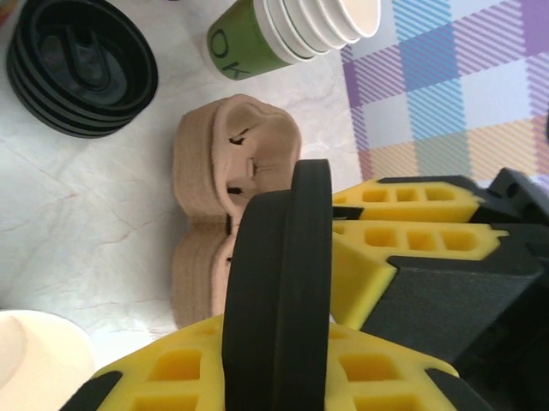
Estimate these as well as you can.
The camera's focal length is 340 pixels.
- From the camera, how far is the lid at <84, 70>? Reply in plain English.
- Estimated at 236 mm.
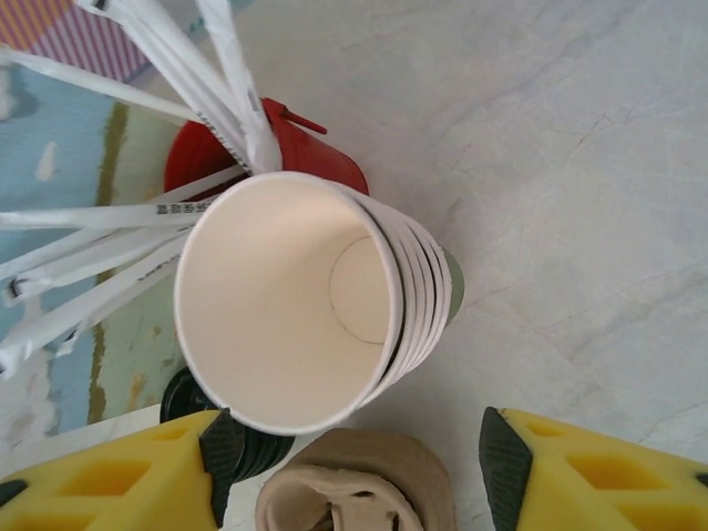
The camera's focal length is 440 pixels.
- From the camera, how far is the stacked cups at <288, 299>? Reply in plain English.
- Estimated at 211 mm.
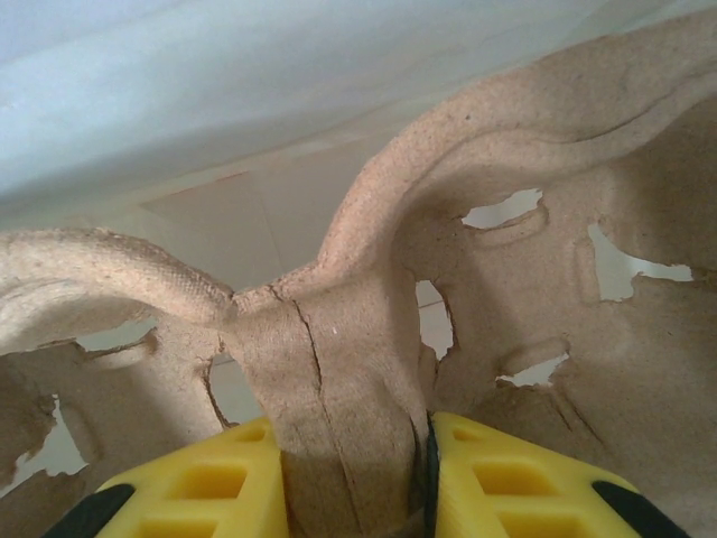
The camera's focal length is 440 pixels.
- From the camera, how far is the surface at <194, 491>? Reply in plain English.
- Estimated at 69 mm.
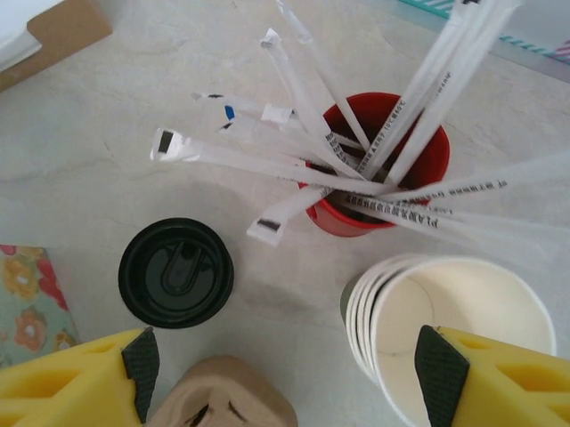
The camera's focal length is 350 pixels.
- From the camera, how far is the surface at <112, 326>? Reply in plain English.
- Estimated at 332 mm.
